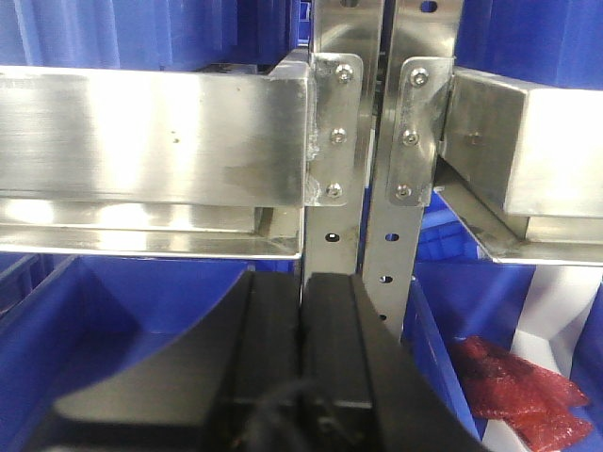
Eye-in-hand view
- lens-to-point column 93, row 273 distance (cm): 89.8
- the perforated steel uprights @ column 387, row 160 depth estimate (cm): 38.6
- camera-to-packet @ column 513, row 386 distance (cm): 81.8
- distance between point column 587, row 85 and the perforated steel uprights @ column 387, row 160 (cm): 17.4
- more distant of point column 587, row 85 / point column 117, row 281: point column 117, row 281
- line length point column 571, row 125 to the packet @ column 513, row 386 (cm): 72.7
